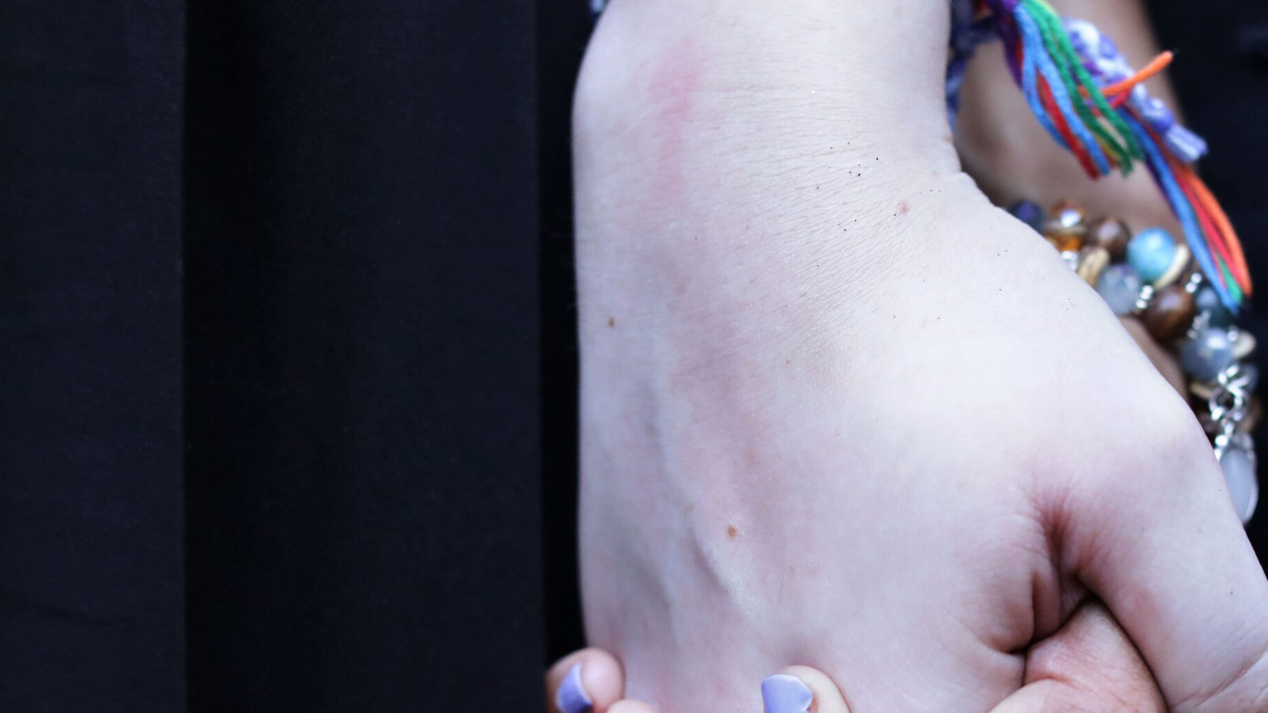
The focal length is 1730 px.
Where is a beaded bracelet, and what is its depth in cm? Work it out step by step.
Location: (1170, 323)
Edges: (1072, 205), (1257, 501)
Size in the image = sqrt((1257 - 1072)^2 + (501 - 205)^2) = 349 px
Physical size: about 5.4 cm
Distance from the camera = focal length * physical size / size in the image = 1730 * 5.4 / 349 = 26.8 cm
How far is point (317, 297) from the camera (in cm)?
22.3
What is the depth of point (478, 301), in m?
0.23
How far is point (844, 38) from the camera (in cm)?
22.3
